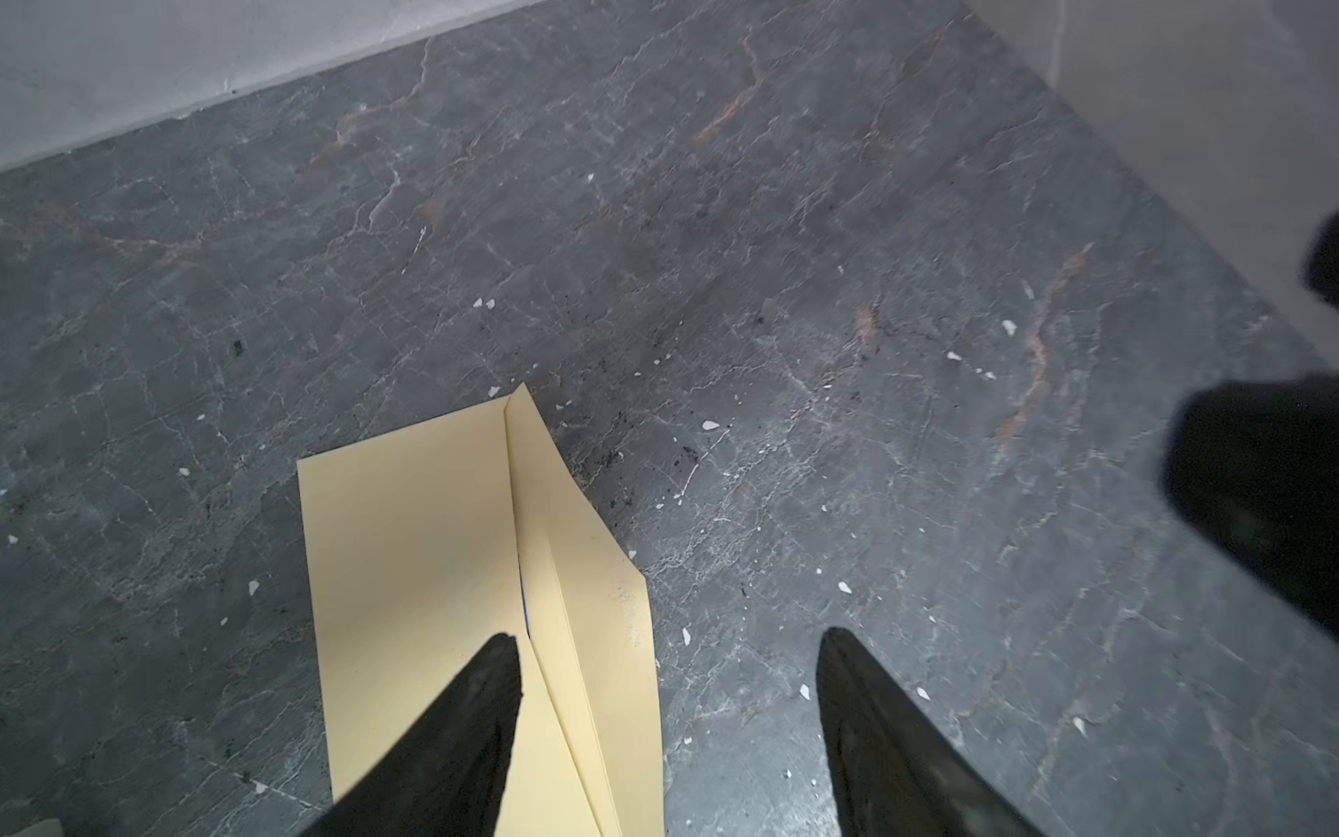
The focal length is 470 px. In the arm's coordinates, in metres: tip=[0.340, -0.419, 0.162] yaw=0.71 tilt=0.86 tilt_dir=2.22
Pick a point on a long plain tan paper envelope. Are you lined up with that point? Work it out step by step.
Long plain tan paper envelope: pixel (588, 608)
Where the gripper would land if lowered vertically: (643, 630)
Gap right in the image ≈ -0.026 m
Gap up in the image ≈ 0.009 m
Image right, in the arm's axes = (cos(yaw), sin(yaw)) = (cos(0.71), sin(0.71)) = (0.758, 0.652)
Image up, in the arm's axes = (-sin(yaw), cos(yaw)) = (-0.652, 0.758)
Move = gap right × image right + gap up × image up = -0.026 × (0.758, 0.652) + 0.009 × (-0.652, 0.758) = (-0.026, -0.010) m
New position = tip + move = (0.340, -0.419) + (-0.026, -0.010) = (0.314, -0.429) m
Distance to move = √((-0.026)² + (-0.010)²) = 0.028 m
Lined up (within 0.02 m)? 0.028 ≥ 0.02, so no
